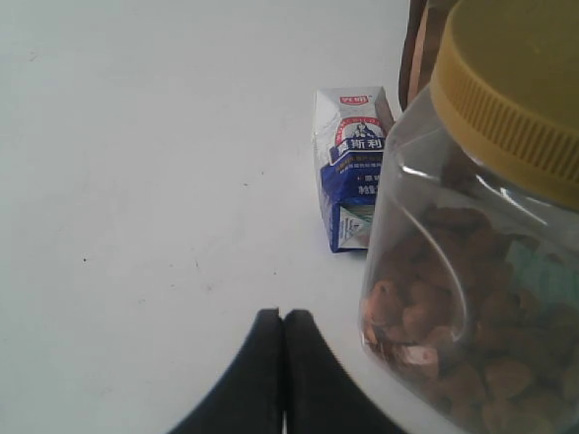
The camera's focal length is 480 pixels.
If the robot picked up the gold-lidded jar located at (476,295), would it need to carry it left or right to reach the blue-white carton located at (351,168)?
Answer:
Left
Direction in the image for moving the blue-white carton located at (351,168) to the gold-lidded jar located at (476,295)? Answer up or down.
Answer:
Down
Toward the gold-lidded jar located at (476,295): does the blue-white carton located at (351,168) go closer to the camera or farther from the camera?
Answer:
Closer
